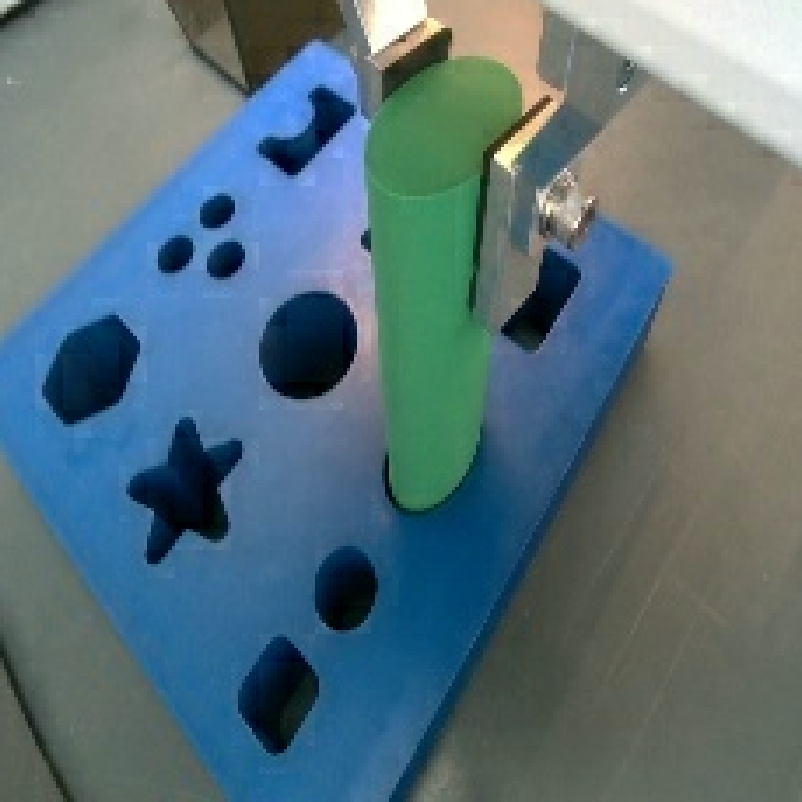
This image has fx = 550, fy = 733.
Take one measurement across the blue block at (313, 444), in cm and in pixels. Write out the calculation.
True size ≈ 23.5 cm
Edge pixels: (57, 287), (520, 570)
Apparent size = √((520 − 57)² + (570 − 287)²) = 543 px
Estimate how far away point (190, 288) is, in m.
0.257
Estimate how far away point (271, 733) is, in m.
0.202
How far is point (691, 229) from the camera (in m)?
0.319
